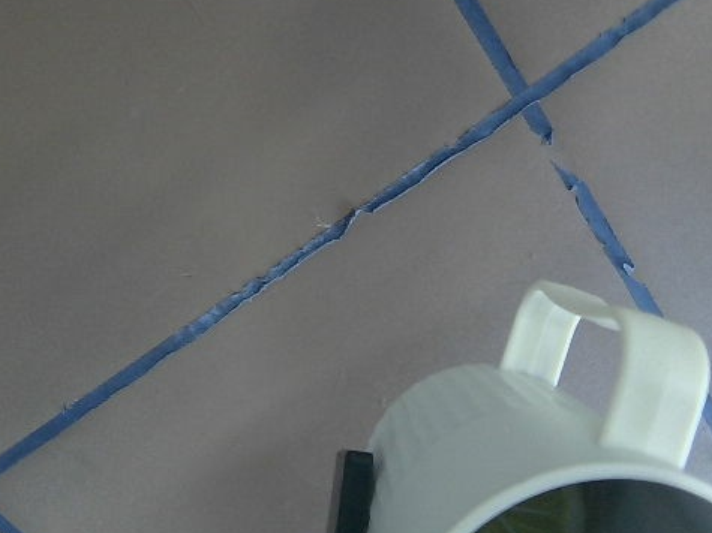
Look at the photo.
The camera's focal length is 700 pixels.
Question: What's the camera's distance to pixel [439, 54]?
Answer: Roughly 14.1 inches

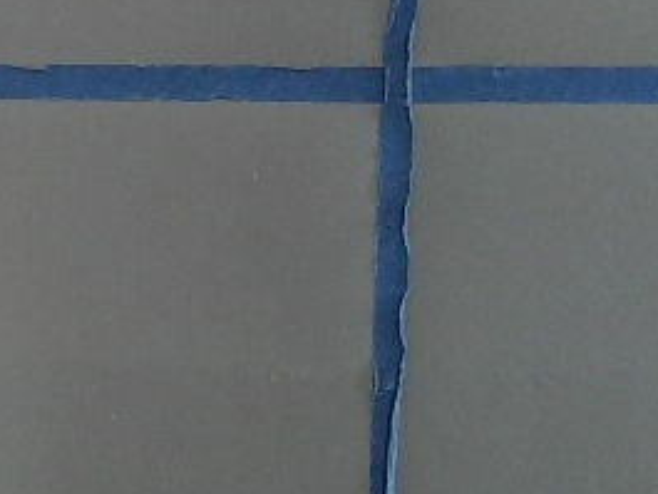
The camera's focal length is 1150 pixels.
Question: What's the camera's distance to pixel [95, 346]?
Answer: Roughly 12.8 inches

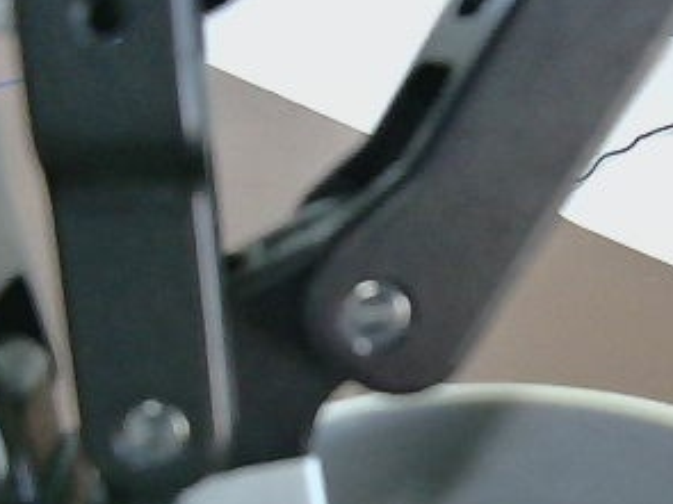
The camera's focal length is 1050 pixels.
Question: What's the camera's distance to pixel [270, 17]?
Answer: Roughly 58.2 inches

